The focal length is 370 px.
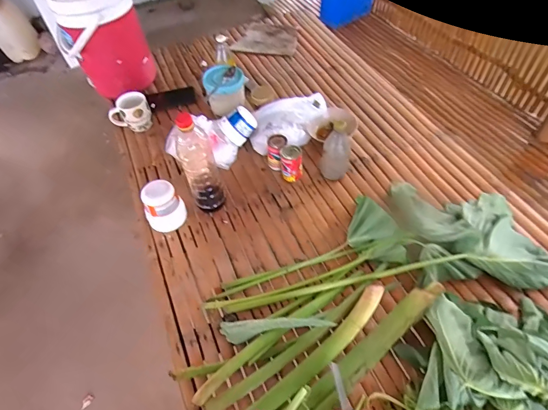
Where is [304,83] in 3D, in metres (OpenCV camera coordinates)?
(0.101, -0.399, 1.205)

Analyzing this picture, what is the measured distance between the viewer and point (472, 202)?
877 millimetres

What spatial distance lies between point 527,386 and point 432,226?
358 mm

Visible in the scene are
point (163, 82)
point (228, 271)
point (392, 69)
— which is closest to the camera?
point (228, 271)

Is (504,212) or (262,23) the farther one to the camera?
(262,23)

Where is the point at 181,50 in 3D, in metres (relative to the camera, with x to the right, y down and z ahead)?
(-0.339, -0.568, 1.354)

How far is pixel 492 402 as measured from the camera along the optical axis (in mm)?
599

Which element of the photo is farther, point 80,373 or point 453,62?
point 453,62

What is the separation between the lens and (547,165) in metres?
1.451

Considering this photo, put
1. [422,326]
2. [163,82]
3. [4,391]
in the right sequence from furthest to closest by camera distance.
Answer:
[4,391] > [163,82] > [422,326]

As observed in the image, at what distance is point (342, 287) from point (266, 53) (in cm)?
94.0

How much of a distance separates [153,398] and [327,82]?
135.3 centimetres

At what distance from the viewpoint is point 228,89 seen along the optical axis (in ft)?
3.439

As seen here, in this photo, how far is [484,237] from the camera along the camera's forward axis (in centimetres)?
77.9

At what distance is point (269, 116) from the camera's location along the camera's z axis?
1027mm

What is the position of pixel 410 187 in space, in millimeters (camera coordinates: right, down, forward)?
(335, -44, 904)

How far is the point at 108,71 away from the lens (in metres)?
1.150

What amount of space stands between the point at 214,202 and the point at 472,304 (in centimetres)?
60.6

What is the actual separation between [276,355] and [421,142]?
2.298 feet

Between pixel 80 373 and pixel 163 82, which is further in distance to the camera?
pixel 80 373

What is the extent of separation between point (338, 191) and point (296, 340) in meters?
0.396

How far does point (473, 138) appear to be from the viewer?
5.097 feet

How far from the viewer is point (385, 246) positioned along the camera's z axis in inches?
31.56
